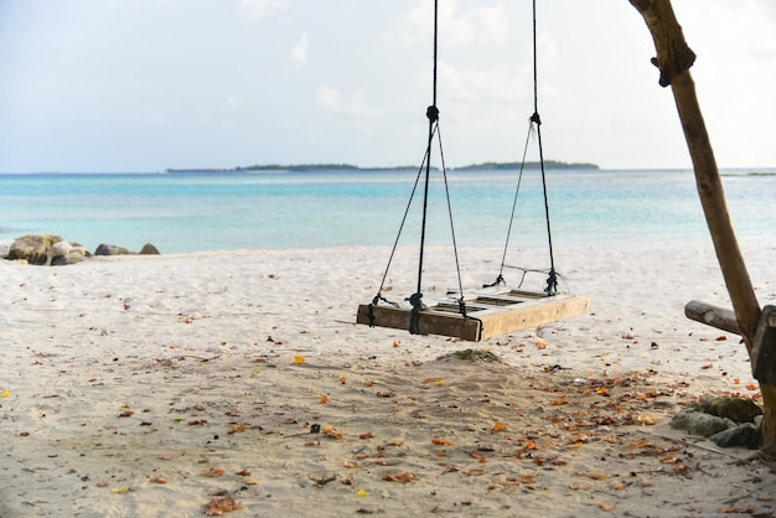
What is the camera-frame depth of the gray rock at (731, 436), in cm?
419.1
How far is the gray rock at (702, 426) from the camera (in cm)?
448.8
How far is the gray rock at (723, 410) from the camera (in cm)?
460.9
